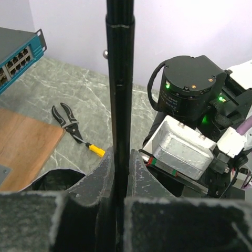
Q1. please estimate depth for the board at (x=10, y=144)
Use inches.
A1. approx. 25.1in

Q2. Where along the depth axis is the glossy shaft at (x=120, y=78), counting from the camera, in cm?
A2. approx. 6.7cm

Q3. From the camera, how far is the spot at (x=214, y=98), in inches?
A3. approx. 10.3in

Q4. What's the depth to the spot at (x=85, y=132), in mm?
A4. approx. 703mm

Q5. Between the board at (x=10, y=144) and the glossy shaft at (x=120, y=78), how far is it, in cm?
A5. approx. 65.6cm

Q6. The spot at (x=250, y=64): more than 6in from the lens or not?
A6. yes

